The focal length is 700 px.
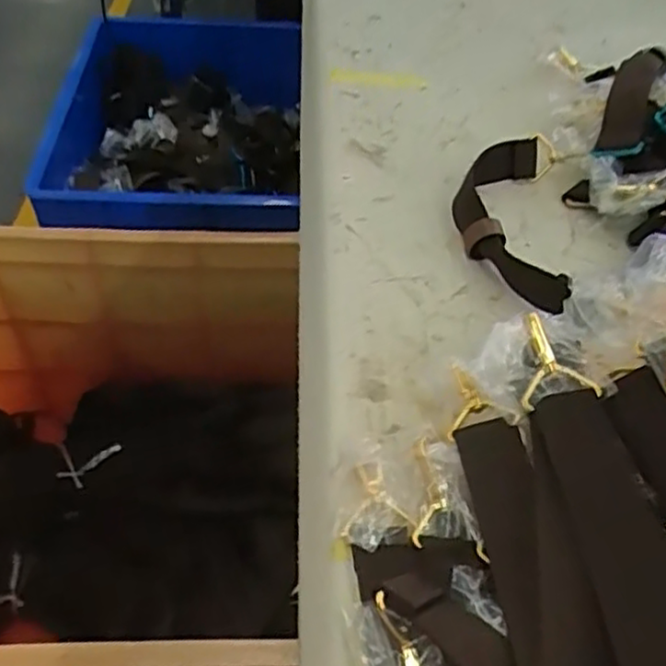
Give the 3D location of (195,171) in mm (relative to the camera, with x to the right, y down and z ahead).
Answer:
(-241, -283, 1232)

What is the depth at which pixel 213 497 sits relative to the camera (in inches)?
44.73

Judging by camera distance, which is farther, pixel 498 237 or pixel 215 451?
pixel 215 451

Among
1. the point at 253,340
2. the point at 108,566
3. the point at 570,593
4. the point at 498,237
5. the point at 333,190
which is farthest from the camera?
the point at 253,340

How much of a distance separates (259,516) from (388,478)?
759 millimetres

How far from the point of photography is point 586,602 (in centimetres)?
32.6

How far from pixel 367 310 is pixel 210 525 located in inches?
28.61

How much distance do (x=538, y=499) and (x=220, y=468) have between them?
84.8cm

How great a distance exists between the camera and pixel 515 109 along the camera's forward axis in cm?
70.1

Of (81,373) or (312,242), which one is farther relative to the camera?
(81,373)

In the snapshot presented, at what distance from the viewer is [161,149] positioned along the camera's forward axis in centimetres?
124.9

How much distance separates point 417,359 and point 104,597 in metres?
0.824

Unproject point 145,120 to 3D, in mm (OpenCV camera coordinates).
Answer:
(-335, -382, 1261)

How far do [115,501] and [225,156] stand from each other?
0.617 meters

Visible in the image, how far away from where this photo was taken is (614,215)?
58.3 cm

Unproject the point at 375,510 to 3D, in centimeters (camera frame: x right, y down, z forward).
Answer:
(2.4, 9.8, 38.9)

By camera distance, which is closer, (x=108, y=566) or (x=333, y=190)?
(x=333, y=190)

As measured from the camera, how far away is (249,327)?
1.187 metres

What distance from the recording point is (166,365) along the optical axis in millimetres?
1243

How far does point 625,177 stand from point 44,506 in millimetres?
973

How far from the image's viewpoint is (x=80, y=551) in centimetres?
110.4

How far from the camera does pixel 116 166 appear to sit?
3.898 ft

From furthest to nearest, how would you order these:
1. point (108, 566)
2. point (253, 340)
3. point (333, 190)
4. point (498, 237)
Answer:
point (253, 340) → point (108, 566) → point (333, 190) → point (498, 237)
